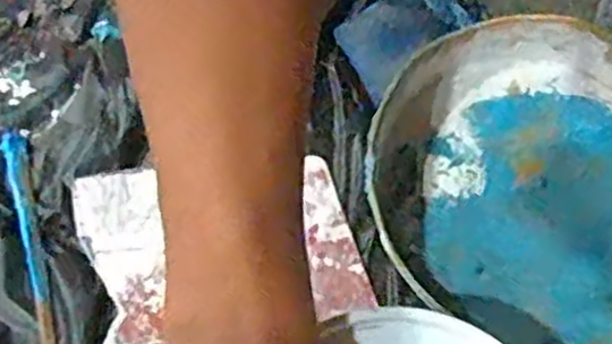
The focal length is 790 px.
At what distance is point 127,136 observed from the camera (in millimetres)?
487

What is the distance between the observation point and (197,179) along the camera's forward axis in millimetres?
275

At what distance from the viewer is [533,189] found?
1.636ft

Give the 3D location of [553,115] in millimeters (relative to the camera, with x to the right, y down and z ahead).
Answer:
(159, -36, 514)

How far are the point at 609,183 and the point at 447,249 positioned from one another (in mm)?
112

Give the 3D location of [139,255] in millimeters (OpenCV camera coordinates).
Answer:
(-98, 49, 466)

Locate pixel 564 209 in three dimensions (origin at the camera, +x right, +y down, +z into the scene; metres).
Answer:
(0.159, 0.023, 0.495)

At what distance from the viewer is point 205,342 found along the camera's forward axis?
285mm

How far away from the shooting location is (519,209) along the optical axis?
493 millimetres

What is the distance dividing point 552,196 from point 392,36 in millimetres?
143

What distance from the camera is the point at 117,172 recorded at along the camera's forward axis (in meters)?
0.481

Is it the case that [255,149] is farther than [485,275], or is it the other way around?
[485,275]

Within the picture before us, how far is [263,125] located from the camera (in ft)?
0.900

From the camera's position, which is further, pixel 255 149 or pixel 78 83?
pixel 78 83

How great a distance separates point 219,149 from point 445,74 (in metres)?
0.274

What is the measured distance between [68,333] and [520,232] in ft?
0.895

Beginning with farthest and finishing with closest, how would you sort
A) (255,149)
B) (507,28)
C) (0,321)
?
1. (507,28)
2. (0,321)
3. (255,149)

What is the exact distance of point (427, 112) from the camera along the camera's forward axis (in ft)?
1.664

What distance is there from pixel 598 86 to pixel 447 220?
5.49 inches

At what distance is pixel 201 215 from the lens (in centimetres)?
27.8

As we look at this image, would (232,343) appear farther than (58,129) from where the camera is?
No

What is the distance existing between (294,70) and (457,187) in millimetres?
241

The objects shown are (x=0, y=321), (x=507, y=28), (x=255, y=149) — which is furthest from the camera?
(x=507, y=28)
